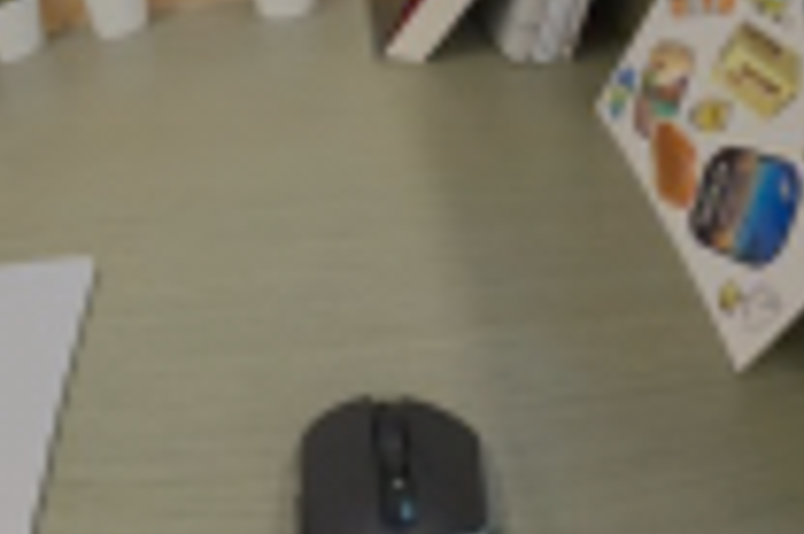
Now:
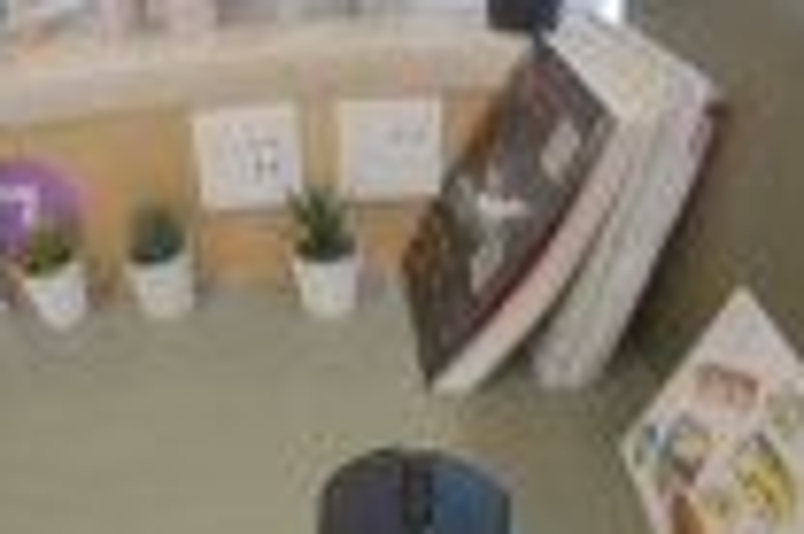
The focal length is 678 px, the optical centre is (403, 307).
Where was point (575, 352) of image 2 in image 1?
[542, 17]
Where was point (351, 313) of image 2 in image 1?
[308, 14]
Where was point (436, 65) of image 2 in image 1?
out of view
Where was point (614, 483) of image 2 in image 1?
[591, 142]
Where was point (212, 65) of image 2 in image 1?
out of view
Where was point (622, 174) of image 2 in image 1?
out of view
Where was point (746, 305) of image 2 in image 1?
out of view
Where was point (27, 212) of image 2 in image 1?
out of view
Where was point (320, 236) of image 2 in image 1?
out of view
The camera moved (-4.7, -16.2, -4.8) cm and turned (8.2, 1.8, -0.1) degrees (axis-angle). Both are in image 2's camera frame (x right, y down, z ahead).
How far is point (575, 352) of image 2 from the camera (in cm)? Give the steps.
In image 1: (542, 17)
Lens distortion: too large to triangulate
Estimated depth ≈ 48.7 cm
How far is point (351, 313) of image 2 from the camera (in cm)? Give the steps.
In image 1: (308, 14)
Lens distortion: too large to triangulate
Estimated depth ≈ 57.5 cm
